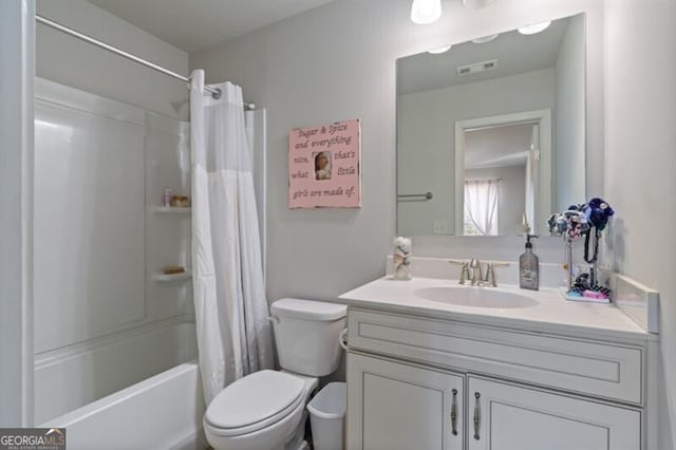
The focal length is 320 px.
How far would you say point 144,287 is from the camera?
211cm

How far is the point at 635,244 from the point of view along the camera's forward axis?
3.26ft

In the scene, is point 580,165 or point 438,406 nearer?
point 438,406

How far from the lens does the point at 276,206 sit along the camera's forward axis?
2.06 metres

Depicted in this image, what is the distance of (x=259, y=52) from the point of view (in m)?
2.12

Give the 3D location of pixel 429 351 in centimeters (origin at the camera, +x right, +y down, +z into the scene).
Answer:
(32, 44, 112)

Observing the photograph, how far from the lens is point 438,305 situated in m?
1.14

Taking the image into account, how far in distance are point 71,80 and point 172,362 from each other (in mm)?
1841

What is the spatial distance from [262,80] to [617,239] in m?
2.03

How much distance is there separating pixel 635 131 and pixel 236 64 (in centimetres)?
219

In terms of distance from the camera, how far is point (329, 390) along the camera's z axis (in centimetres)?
171

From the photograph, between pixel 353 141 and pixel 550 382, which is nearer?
pixel 550 382

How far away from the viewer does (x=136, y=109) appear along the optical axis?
207 cm

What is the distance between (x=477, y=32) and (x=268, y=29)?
1.29m

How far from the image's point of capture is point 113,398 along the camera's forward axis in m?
1.36

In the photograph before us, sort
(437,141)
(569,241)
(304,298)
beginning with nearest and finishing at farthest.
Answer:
(569,241)
(437,141)
(304,298)

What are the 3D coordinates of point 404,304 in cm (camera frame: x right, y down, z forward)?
(24, 29, 116)

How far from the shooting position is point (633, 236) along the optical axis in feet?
3.30

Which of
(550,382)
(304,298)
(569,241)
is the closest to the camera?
(550,382)

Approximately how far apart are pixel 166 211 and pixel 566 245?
2.25 m

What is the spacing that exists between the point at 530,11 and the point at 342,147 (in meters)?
1.04

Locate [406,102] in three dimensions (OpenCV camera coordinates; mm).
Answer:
(354, -634, 1675)

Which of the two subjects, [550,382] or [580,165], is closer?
[550,382]
